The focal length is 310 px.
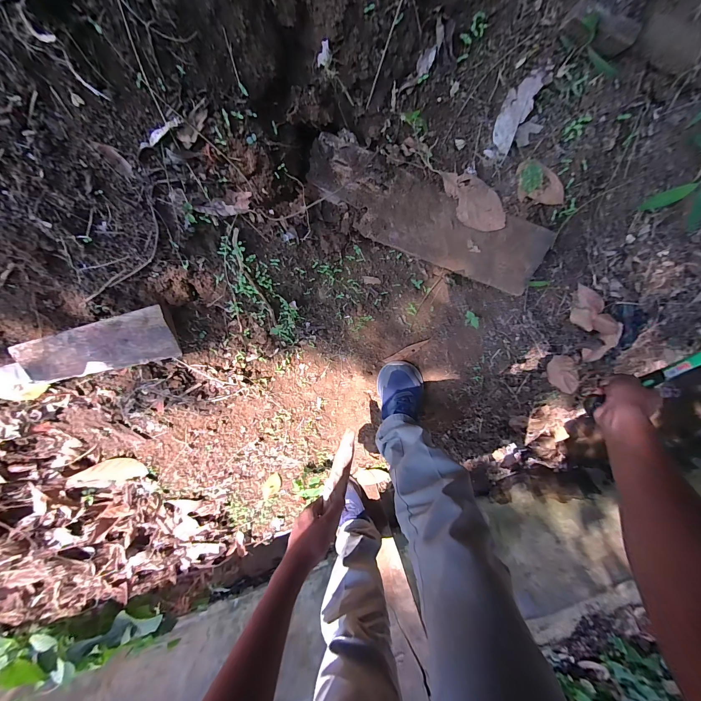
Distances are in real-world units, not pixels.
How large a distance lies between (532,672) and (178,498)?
887 millimetres

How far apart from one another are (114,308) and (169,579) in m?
1.00

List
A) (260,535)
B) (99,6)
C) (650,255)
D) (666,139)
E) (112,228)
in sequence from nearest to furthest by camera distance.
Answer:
(99,6) → (112,228) → (666,139) → (650,255) → (260,535)

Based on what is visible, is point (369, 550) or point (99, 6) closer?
point (99, 6)

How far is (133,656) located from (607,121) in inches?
112.14

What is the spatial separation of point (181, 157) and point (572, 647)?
188.3 centimetres

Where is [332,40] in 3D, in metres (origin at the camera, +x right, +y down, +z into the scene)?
(-0.023, -0.384, 0.381)

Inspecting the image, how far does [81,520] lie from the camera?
2.597 ft

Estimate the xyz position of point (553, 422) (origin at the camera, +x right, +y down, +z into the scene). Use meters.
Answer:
(0.709, 0.251, 1.071)

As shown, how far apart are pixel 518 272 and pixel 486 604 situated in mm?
519

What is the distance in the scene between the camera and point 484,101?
462 mm

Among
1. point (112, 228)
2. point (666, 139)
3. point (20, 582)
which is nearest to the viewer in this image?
point (112, 228)

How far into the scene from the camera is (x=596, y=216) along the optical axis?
0.62m

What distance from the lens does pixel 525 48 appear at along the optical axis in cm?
43.1

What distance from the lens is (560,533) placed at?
1.36 m

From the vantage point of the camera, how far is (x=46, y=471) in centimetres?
70.4

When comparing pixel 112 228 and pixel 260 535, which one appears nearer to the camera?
pixel 112 228

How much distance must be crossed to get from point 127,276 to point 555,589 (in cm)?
171.5

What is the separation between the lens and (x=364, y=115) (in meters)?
0.46

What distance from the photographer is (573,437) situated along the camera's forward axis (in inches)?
59.23

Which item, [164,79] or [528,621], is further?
[528,621]

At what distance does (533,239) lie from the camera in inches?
21.65

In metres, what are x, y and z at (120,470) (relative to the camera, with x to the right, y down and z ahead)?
(-0.588, 0.308, 0.787)
